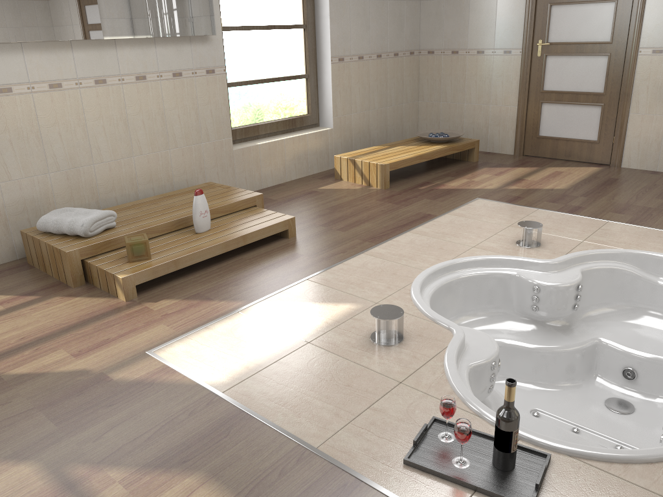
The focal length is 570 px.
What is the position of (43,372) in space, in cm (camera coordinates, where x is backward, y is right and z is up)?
(-242, -121, -52)

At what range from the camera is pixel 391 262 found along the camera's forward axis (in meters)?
3.42

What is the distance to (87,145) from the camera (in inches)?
152

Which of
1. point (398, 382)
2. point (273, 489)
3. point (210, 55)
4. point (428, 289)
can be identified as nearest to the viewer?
point (273, 489)

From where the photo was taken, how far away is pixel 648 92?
5.10m

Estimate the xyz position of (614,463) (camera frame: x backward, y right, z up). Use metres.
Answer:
(-1.81, 0.89, -0.68)

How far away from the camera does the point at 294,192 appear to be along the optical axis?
4982mm

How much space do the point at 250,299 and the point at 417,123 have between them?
14.4 ft

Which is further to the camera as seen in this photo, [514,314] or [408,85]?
[408,85]

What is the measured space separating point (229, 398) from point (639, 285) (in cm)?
254

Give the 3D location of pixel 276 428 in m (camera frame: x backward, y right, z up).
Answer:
(-2.02, -0.19, -0.63)

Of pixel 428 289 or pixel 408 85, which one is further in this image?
pixel 408 85

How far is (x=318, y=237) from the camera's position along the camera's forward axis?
153 inches

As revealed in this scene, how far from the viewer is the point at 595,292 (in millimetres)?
3448

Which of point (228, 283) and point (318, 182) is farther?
point (318, 182)

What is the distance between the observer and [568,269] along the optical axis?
11.0 ft

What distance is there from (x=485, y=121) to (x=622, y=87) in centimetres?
140

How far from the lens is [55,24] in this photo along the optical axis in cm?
347

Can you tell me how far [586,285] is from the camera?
3.41 m

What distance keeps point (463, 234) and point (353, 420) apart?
6.83ft

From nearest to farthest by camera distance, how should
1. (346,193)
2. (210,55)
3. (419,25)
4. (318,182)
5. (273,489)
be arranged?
(273,489), (210,55), (346,193), (318,182), (419,25)

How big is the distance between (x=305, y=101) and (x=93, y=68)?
2.24 m

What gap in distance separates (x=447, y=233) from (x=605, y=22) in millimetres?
2908
